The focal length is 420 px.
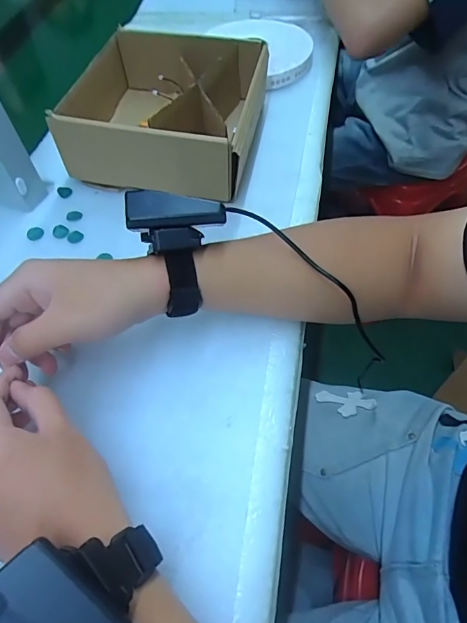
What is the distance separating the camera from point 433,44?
61.0 cm

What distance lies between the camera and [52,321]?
0.913 feet

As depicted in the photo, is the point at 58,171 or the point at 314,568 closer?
the point at 58,171

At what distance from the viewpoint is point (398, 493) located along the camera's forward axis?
17.68 inches

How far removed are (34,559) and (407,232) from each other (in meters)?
0.332

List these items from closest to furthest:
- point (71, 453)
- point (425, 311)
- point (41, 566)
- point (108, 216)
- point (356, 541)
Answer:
point (41, 566) < point (71, 453) < point (425, 311) < point (108, 216) < point (356, 541)

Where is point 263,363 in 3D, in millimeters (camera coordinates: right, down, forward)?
(25, 42, 340)

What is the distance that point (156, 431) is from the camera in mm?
315

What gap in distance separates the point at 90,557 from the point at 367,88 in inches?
35.88

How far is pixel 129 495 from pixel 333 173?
739 mm

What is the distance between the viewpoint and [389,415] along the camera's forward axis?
512mm

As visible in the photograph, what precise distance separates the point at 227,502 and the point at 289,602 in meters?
0.415

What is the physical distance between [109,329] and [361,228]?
0.731ft

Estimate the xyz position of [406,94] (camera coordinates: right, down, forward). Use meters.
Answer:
(0.325, -0.407, 0.780)

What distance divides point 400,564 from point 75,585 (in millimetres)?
346

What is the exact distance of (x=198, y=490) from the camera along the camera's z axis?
11.50 inches

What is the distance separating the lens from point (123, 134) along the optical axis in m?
0.394

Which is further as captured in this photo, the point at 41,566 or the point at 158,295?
the point at 158,295

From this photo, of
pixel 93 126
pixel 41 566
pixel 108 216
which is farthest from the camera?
pixel 108 216

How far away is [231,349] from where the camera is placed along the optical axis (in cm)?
34.5

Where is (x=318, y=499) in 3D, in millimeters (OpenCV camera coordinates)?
(105, 234, 517)

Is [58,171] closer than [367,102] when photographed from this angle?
Yes

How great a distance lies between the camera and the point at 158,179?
0.437 meters
